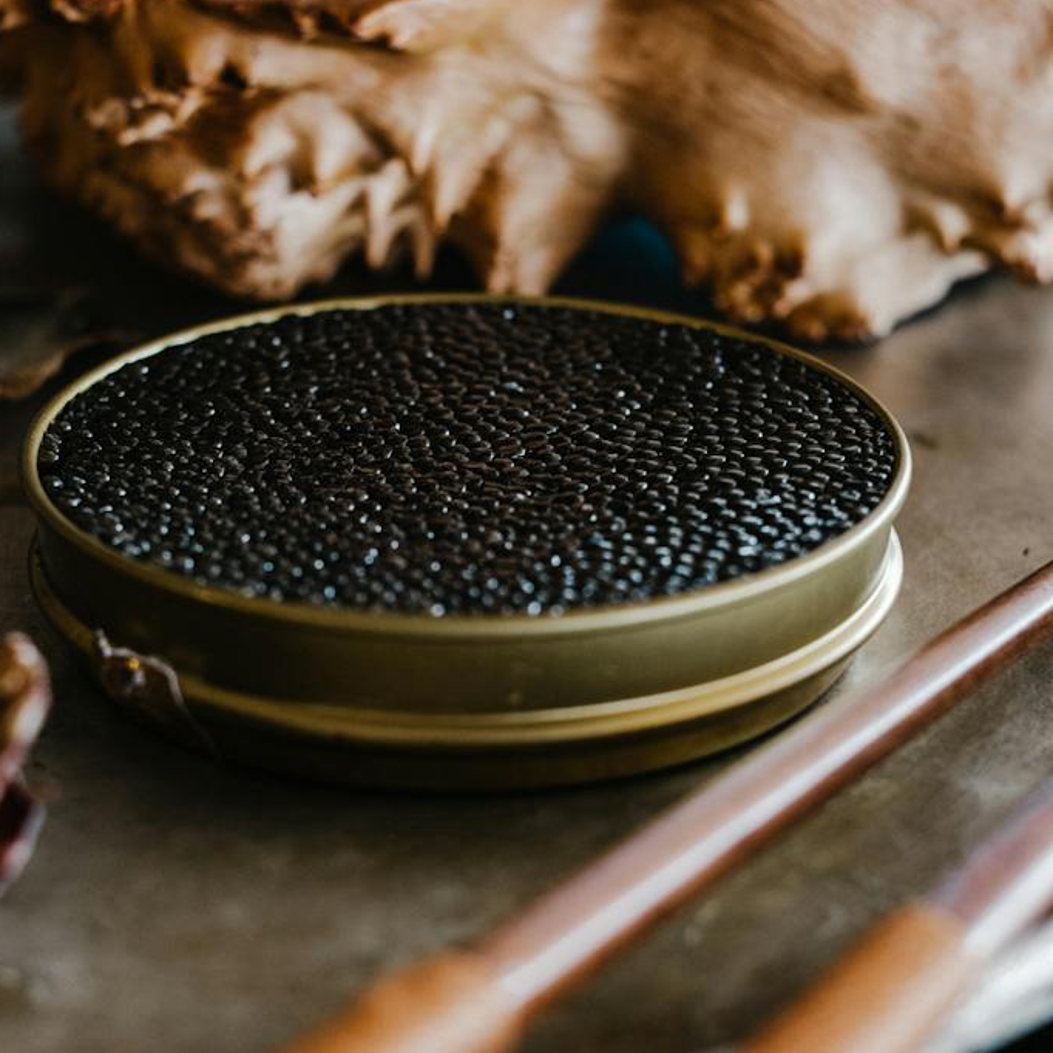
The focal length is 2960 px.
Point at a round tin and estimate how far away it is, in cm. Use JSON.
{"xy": [468, 664], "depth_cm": 31.0}
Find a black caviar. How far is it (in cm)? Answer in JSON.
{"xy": [462, 456], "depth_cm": 35.0}
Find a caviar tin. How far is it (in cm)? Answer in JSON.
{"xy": [490, 641], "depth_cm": 30.9}
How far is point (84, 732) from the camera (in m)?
0.333
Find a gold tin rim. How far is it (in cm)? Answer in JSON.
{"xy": [467, 626], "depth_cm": 30.8}
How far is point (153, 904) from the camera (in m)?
0.303
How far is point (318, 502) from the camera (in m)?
0.338
